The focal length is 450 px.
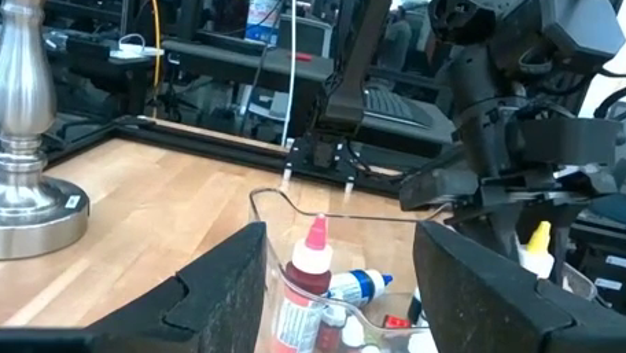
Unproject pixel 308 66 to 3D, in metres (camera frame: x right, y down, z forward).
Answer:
(-0.013, -0.277, 1.115)

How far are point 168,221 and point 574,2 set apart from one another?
1.466 ft

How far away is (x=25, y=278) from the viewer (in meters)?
0.372

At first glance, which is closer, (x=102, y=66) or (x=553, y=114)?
(x=553, y=114)

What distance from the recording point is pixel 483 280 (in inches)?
2.96

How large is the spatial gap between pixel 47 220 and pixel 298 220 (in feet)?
0.980

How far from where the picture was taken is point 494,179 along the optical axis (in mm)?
329

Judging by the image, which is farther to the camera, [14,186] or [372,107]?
[372,107]

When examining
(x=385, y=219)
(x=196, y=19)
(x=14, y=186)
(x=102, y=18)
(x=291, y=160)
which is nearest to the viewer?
(x=14, y=186)

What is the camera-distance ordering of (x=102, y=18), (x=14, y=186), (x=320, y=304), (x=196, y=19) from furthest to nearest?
(x=102, y=18) → (x=196, y=19) → (x=14, y=186) → (x=320, y=304)

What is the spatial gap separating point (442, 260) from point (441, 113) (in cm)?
136.7

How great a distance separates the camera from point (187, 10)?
1.104m

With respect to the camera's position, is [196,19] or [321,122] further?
[196,19]

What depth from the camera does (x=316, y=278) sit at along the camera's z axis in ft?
1.016

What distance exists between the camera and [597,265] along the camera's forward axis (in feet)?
2.529

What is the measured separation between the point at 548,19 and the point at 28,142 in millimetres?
440

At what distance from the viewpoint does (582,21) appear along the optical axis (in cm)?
30.1

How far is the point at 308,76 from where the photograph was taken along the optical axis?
1.041 metres

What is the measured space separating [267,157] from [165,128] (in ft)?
0.685

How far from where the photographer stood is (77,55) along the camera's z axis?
2108mm

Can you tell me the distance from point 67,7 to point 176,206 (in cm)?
254.3

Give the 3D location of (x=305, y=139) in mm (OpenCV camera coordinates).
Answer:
(-14, -64, 768)

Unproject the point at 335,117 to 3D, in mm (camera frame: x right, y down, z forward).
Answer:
(36, -94, 711)
